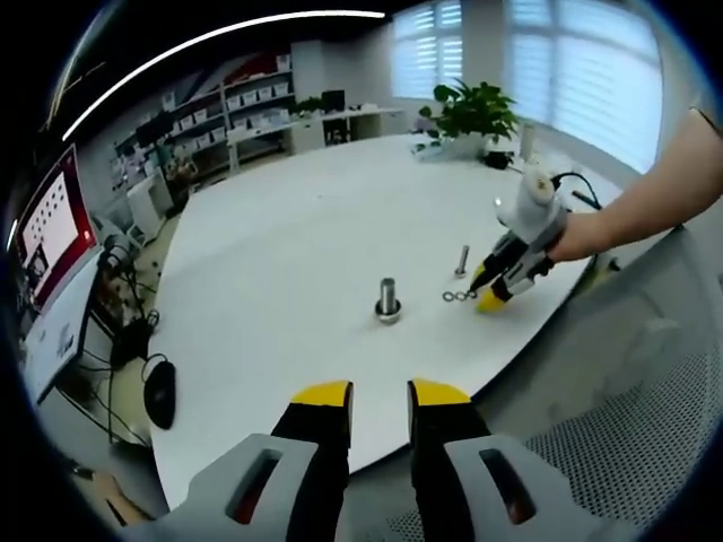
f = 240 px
Question: the camera and pixel 564,350 less than 26 inches apart?
(A) Yes
(B) No
Answer: A

Question: Determine the additional camera distance of pixel 266,96 over pixel 573,243.
(A) 262.8 inches
(B) 29.9 inches
(C) 61.6 inches
(D) 127.3 inches
Answer: D

Question: Roughly how far is pixel 295,298 from pixel 449,263 in the actual scene?
(A) 17.2 inches
(B) 10.5 inches
Answer: B

Question: Find which of pixel 234,268 and pixel 292,382 lies farther from the camera.
(A) pixel 234,268
(B) pixel 292,382
Answer: A

Question: I'm checking: pixel 295,298 further than 8 inches from the camera?
(A) No
(B) Yes
Answer: B

Question: What's the range from the camera to pixel 449,263?
(A) 16.1 inches
(B) 70.5 inches
(C) 33.7 inches
Answer: A

